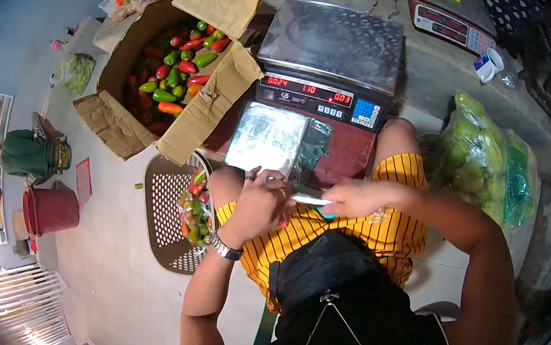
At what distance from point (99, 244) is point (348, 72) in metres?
1.800

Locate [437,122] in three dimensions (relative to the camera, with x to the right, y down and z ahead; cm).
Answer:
(80.6, -25.1, 83.9)

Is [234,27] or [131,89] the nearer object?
[234,27]

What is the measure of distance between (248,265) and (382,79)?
53.5 cm

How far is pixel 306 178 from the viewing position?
553 mm

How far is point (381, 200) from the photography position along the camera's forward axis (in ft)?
1.070

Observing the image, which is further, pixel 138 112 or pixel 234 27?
pixel 138 112

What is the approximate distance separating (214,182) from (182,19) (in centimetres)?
56.0

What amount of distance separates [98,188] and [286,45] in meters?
1.592

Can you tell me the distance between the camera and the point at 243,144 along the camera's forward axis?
58.9cm

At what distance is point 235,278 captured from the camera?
0.925 m

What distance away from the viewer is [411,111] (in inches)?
34.74

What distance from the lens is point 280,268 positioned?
1.474 ft

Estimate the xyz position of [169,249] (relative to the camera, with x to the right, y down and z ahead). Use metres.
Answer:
(-0.425, 0.306, 0.755)

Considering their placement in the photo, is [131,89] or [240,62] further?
[131,89]

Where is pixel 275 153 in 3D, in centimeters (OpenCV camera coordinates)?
(0.0, -5.1, 57.2)

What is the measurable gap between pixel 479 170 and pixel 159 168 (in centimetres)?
110.5

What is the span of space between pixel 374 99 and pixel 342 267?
0.372 meters

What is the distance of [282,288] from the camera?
41.2 centimetres

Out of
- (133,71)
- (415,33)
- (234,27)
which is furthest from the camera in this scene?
(133,71)

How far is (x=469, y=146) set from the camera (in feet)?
1.484

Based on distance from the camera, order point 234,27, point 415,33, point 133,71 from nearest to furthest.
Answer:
point 234,27
point 415,33
point 133,71

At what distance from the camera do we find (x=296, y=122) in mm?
565
